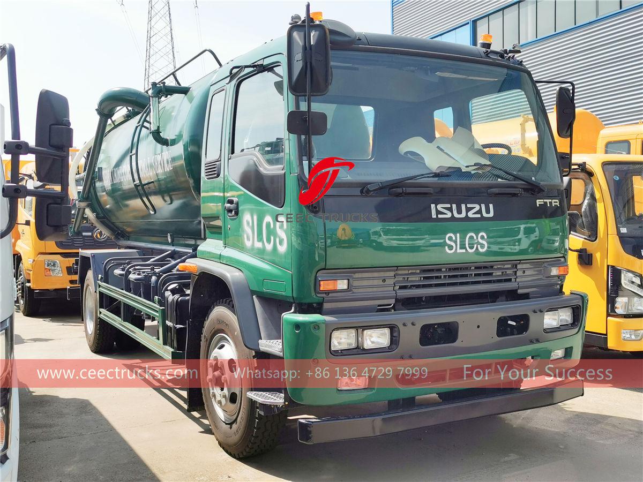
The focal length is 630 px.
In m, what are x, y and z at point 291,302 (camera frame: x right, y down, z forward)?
(-0.17, 0.35, 3.58)

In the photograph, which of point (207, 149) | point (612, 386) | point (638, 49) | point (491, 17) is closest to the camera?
point (207, 149)

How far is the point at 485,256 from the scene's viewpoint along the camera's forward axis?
384cm

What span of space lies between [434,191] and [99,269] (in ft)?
15.8

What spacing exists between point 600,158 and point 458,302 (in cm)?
324

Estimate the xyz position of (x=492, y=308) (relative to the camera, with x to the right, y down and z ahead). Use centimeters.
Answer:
(102, 40, 376)

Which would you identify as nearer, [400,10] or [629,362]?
[629,362]

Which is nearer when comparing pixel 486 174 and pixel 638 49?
pixel 486 174

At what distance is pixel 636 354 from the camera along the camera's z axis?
6.67m

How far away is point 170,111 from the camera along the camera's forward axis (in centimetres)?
570

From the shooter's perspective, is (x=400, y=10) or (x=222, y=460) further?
(x=400, y=10)

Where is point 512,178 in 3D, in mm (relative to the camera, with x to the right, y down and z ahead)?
(1216, -401, 4016)

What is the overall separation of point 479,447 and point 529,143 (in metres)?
2.10

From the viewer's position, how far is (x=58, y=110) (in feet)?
10.1

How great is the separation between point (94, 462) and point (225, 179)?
2059 mm

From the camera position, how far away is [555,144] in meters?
4.34

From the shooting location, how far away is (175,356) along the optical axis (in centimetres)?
471

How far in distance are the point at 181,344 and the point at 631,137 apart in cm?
710

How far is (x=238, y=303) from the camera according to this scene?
3.83 meters

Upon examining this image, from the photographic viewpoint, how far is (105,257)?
23.9 ft

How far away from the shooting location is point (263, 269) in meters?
3.76

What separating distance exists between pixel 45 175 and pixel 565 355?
335cm

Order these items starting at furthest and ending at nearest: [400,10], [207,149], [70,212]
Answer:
1. [400,10]
2. [207,149]
3. [70,212]
